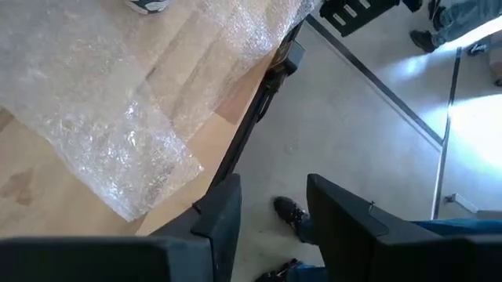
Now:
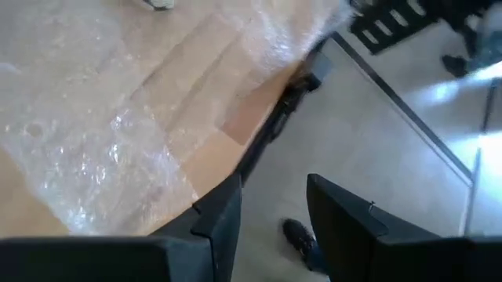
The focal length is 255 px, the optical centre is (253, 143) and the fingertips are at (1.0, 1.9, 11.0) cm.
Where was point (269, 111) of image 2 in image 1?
[254, 95]
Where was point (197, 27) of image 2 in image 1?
[185, 26]
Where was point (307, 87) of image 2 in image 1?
[286, 71]
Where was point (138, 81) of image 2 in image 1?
[142, 77]
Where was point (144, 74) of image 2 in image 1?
[146, 70]
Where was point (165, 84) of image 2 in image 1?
[164, 77]
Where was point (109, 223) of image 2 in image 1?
[135, 194]
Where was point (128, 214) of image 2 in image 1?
[150, 185]
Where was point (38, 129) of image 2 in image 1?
[70, 123]
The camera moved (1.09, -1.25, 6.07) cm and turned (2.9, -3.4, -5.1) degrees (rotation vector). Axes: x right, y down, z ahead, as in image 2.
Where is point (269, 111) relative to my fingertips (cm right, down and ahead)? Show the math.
Match in image 1: (254, 95)
Lens distortion: small
Without the rotation = (254, 95) rotated by (-2.9, 3.4, 5.1) degrees = (273, 109)
Disparity in x = 273 - 269 = 4 px, too small to triangulate
Depth ≈ 33.6 cm
Right of the camera = (x - centre x) · depth / focal length = (269 - 253) · 33.6 / 255 = 2.1 cm
Down from the camera = (y - centre y) · depth / focal length = (111 - 143) · 33.6 / 255 = -4.2 cm
Offset = (right, down, depth) - fingertips = (2.1, -4.2, 33.6) - (1.0, 1.9, 11.0) = (1.1, -6.1, 22.6) cm
Between the fingers? no
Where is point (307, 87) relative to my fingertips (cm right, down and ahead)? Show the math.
Match in image 1: (286, 71)
Lens distortion: small
Without the rotation = (286, 71) rotated by (-2.9, 3.4, 5.1) degrees = (307, 88)
Disparity in y = 88 - 87 = 1 px, too small to triangulate
Depth ≈ 31.4 cm
Right of the camera ≈ 6.8 cm
Down from the camera ≈ -6.9 cm
Offset = (right, down, depth) - fingertips = (6.8, -6.9, 31.4) - (1.0, 1.9, 11.0) = (5.8, -8.8, 20.4) cm
Between the fingers? no
